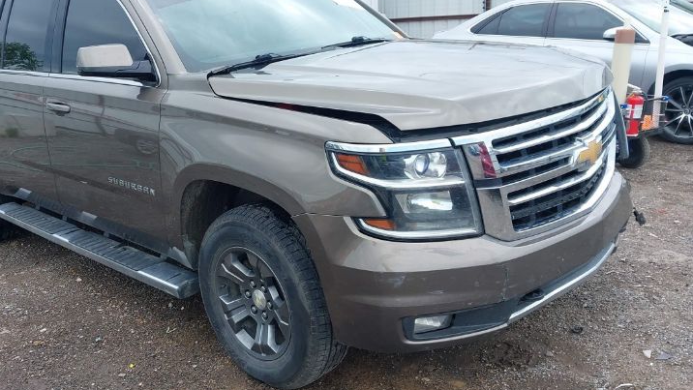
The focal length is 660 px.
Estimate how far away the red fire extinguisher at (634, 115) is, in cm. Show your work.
Edges: (635, 94), (632, 137)
Real size ~ 39.7 cm
Size in pixels = sqrt((635 - 632)**2 + (137 - 94)**2) = 43 px
Distance = focal length * real size / size in pixels = 660 * 39.7 / 43 = 609.3 cm
